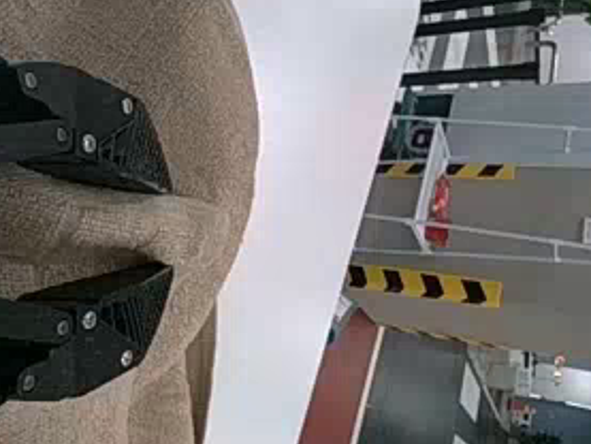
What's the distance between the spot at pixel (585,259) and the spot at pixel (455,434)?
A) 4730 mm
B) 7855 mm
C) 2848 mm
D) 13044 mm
A)
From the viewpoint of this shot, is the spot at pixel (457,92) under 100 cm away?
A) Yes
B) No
B)
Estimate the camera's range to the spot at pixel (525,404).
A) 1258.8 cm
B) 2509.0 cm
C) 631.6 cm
A)
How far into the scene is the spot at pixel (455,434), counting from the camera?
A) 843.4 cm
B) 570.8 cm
B)
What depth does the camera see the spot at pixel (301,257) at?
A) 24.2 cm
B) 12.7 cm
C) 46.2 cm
C)
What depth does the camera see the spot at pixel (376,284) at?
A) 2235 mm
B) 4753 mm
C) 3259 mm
A)
